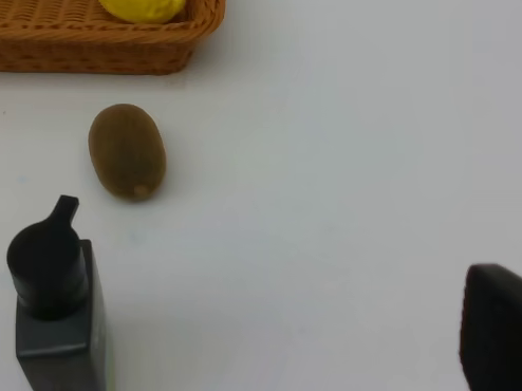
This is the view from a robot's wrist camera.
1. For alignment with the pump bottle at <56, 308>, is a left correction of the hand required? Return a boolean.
true
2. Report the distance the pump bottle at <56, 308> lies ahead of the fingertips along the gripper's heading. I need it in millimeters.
about 128 mm
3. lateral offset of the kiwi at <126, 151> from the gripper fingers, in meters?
left 0.055 m
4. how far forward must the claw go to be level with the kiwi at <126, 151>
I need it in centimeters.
about 31.0 cm
